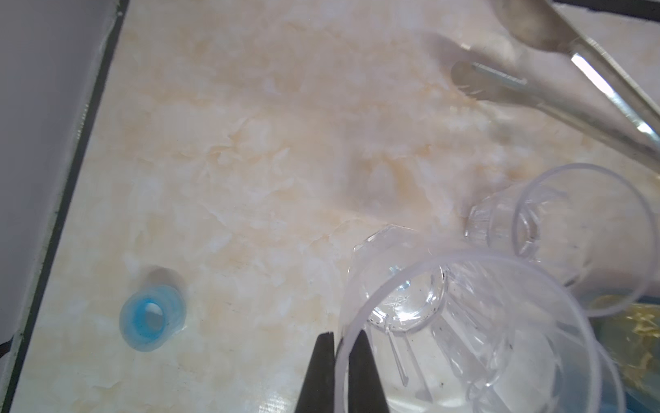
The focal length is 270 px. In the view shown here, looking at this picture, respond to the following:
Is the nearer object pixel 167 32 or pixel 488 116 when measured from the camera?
pixel 488 116

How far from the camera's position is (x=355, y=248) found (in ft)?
0.828

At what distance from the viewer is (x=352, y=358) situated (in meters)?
0.079

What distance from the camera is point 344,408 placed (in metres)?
0.078

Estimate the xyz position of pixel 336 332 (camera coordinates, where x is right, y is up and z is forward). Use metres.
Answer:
(0.007, -0.104, 0.247)

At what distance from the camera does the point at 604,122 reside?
0.240m

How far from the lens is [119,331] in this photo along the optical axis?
0.868 feet

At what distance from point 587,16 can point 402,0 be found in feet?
0.583

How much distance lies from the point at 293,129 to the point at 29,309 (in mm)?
355

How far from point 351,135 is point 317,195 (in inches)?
2.45

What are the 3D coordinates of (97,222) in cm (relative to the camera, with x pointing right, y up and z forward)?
(-22.4, -1.4, 27.1)

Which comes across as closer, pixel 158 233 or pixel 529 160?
pixel 529 160

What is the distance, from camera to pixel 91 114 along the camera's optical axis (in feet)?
0.921

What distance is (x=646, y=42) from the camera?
0.794 ft

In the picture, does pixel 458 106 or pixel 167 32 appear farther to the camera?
pixel 167 32

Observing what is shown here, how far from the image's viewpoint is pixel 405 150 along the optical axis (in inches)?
9.98

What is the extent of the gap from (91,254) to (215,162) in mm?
143

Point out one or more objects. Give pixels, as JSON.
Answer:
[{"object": "clear faceted glass", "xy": [466, 342]}]
